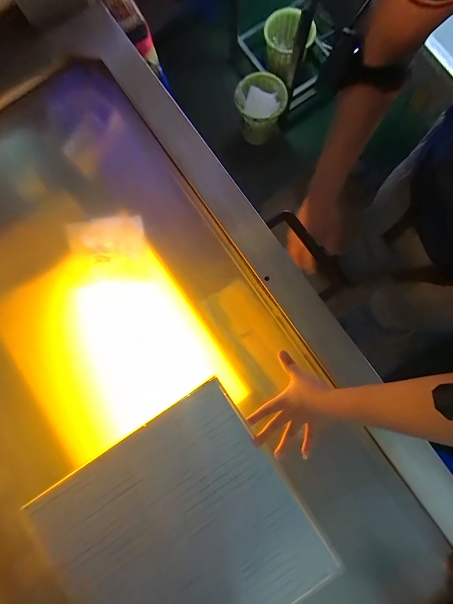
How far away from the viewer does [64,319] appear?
67.1 centimetres

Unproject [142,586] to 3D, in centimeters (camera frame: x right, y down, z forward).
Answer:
(-14.9, 50.5, 47.4)

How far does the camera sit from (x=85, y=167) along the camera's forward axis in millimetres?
690

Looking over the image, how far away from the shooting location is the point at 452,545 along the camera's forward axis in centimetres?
48.4

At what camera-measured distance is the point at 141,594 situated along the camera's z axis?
0.472 m

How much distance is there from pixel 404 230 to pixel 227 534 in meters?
0.647

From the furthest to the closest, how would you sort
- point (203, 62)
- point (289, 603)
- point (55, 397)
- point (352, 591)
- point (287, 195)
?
point (203, 62) → point (287, 195) → point (55, 397) → point (352, 591) → point (289, 603)

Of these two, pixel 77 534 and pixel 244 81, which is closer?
pixel 77 534

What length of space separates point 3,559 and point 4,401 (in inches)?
11.39

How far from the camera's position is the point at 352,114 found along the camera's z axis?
42.9 centimetres

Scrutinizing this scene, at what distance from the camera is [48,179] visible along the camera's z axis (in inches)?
26.16

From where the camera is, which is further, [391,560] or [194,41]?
[194,41]

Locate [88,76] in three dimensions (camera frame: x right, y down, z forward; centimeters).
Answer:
(-30.8, -50.4, 59.7)

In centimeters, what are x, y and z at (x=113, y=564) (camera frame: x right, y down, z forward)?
(-20.4, 47.1, 48.1)

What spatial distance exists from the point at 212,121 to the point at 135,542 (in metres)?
1.740

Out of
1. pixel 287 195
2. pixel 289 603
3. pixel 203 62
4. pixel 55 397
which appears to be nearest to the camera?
pixel 289 603

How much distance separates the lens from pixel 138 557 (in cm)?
48.2

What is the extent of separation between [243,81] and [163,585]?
1.792m

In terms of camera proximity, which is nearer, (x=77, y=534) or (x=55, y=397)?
(x=77, y=534)

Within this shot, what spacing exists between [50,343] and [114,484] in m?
0.369

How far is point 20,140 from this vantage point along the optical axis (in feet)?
1.938

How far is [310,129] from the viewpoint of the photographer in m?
1.548

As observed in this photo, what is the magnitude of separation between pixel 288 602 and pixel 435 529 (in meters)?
0.321
